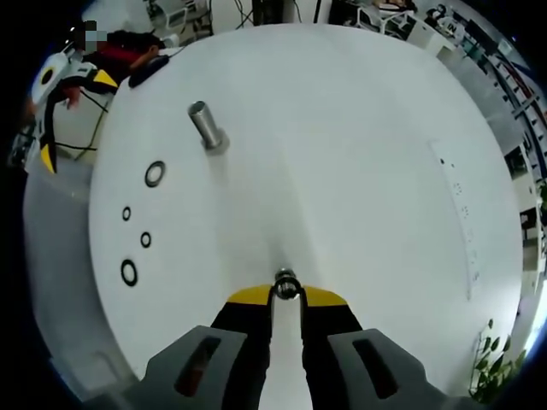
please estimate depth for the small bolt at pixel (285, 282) 4.8 in
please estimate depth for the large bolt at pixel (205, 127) 5.9 in
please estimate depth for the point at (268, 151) 7.5 in
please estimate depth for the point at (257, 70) 9.0 in
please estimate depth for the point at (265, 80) 8.7 in
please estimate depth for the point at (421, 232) 6.8 in
